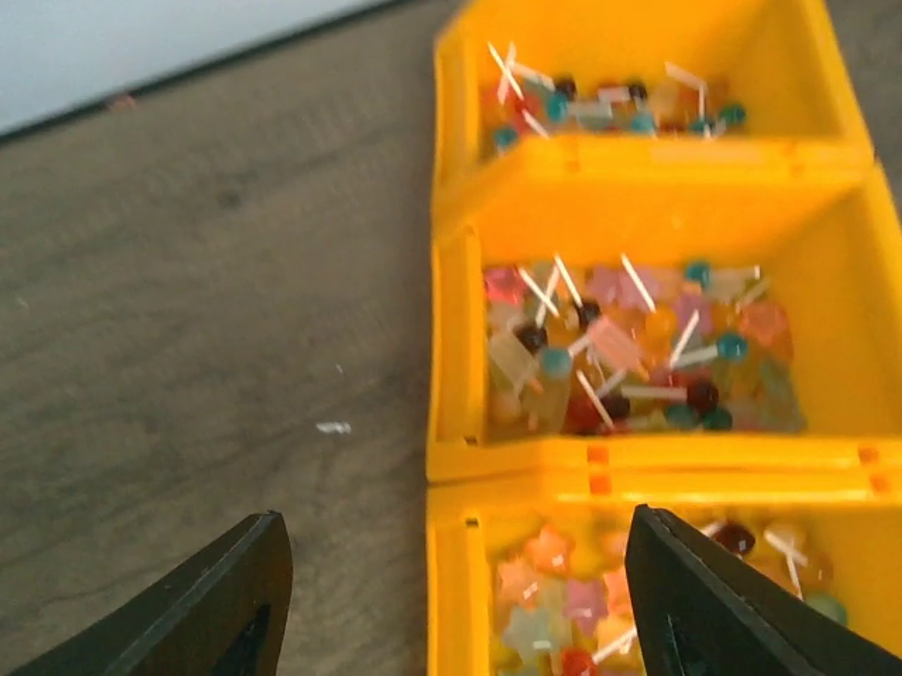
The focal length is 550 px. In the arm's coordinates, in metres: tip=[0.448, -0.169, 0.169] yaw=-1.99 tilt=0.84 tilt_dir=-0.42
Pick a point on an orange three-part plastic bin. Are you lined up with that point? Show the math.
Orange three-part plastic bin: at (787, 196)
Spot straight below the gripper: (460, 562)
Offset right in the picture: about 0.134 m
Offset up in the picture: about 0.135 m
Picture right, in the arm's axes = (cos(yaw), sin(yaw)) = (cos(-1.99), sin(-1.99)) = (-0.407, -0.913)
Picture up, in the arm's axes = (-sin(yaw), cos(yaw)) = (0.913, -0.407)
Move = offset right * picture right + offset up * picture up = 0.134 * (-0.407, -0.913) + 0.135 * (0.913, -0.407) = (0.069, -0.177) m
Target = tip + move = (0.448, -0.169) + (0.069, -0.177) = (0.517, -0.346) m
Distance to move = sqrt(0.069^2 + (-0.177)^2) = 0.190 m
Lined up (within 0.02 m)? 0.190 >= 0.02, so no
